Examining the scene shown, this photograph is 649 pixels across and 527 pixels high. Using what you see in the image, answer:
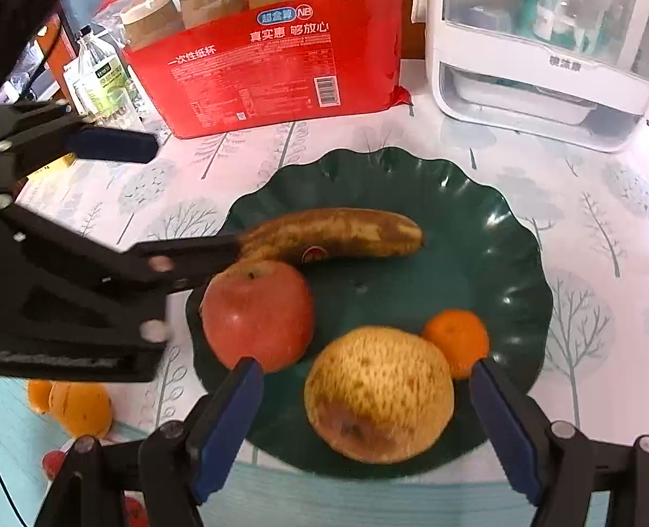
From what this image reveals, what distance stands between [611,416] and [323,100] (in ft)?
1.237

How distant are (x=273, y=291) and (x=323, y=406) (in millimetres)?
64

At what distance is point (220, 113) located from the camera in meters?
0.331

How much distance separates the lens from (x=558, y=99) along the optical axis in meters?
0.238

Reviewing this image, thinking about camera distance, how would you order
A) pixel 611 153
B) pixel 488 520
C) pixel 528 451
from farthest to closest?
pixel 611 153 > pixel 488 520 > pixel 528 451

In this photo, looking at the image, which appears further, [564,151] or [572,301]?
[564,151]

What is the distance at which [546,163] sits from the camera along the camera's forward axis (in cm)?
26.2

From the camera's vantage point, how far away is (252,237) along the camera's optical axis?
0.217m

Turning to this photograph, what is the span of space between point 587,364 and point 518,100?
25.7 cm

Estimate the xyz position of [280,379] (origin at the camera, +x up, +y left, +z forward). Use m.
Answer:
(-0.069, 0.028, 0.191)

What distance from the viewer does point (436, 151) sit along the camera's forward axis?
28.7cm

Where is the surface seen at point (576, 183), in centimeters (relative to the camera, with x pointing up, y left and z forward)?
(8.0, -23.7, 24.4)

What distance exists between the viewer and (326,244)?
0.211 m

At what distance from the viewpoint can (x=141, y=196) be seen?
328mm

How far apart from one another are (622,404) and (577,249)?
12.8 cm

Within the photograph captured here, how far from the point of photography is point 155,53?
24.7 centimetres

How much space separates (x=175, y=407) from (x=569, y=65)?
0.412 metres

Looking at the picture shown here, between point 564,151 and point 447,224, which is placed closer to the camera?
point 447,224

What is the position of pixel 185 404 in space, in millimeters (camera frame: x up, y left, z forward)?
(-95, 98, 201)

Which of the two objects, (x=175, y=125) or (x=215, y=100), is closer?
(x=215, y=100)

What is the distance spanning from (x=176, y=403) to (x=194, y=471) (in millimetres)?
163

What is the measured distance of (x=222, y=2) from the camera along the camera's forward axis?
0.218 metres

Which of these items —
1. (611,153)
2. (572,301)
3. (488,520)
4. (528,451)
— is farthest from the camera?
(611,153)
